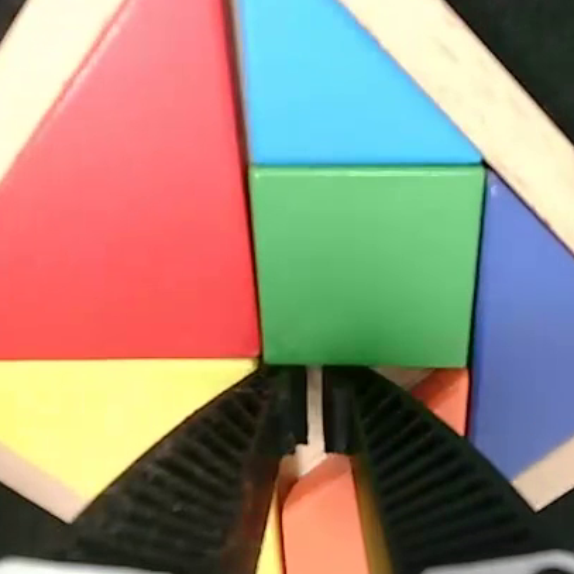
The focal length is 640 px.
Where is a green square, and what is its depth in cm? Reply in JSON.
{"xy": [368, 261], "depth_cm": 11.8}
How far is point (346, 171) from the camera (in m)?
0.11
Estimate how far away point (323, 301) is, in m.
0.12
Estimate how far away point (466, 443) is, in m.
0.10
